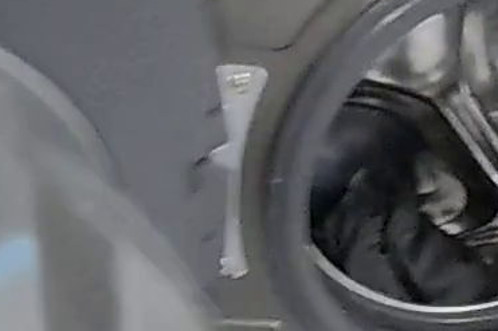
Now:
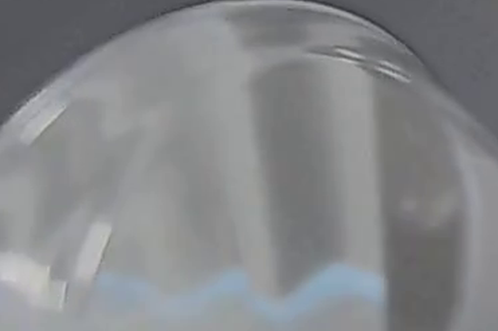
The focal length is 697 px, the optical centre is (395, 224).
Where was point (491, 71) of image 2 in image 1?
[152, 92]
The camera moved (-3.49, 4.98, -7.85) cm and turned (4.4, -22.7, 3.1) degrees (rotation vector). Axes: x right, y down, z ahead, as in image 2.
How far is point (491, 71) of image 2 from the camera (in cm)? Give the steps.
In image 1: (152, 92)
Lens distortion: too large to triangulate
Depth ≈ 35.3 cm
